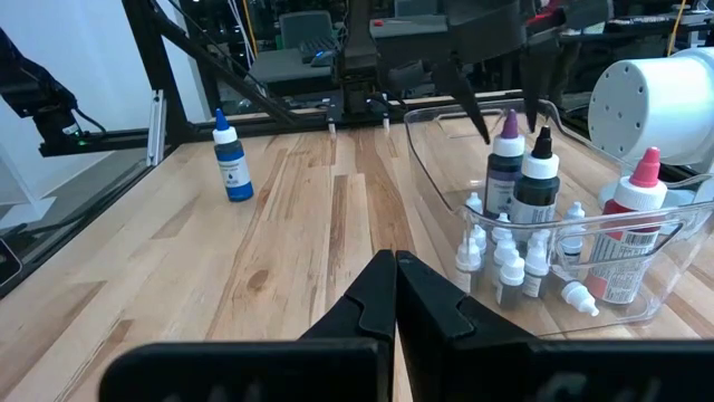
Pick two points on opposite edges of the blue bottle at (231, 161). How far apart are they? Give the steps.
Real size: about 12.0 cm
Endpoints: (217, 108), (242, 200)
Size in pixels = sqrt((242 - 217)^2 + (200 - 108)^2) = 95 px
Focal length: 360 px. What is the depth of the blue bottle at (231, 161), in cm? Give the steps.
Depth = focal length * real size / size in pixels = 360 * 12.0 / 95 = 45.5 cm
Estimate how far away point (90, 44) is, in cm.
236.9
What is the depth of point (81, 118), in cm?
74.1
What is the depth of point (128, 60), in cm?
266.4
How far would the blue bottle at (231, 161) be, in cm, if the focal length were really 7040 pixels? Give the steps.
Depth = focal length * real size / size in pixels = 7040 * 12.0 / 95 = 889.3 cm
